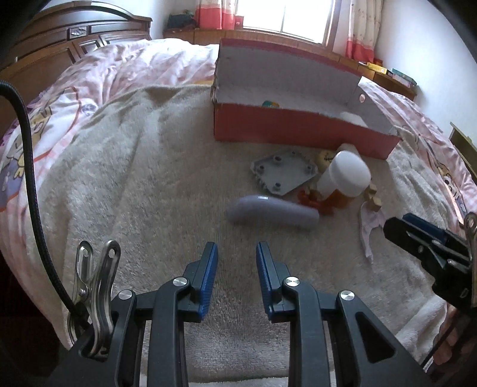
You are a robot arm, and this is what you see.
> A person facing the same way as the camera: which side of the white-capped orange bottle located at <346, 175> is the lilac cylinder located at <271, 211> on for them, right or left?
left
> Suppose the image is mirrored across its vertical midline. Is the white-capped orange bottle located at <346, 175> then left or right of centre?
left
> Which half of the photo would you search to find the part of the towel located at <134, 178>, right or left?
left
